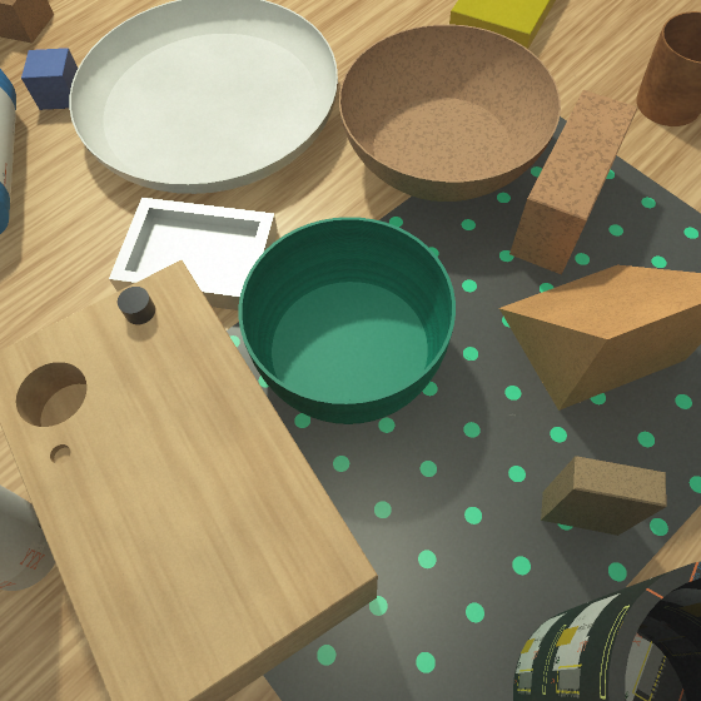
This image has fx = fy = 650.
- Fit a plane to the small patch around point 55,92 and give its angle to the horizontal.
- 90 deg
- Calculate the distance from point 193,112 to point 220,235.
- 12 cm
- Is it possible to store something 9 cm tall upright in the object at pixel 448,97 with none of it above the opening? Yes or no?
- No
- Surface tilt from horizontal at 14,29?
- 90 deg
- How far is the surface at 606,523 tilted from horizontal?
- 90 deg
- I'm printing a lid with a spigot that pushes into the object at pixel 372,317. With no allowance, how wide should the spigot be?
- 11 cm
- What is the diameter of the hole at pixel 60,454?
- 1 cm
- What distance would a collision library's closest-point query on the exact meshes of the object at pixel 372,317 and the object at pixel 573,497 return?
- 8 cm
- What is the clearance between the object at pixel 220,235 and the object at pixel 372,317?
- 1 cm
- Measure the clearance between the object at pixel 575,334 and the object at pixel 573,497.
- 5 cm
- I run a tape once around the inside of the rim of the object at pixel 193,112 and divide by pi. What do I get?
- 18 cm
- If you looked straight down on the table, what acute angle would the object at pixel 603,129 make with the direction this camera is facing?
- 31 deg
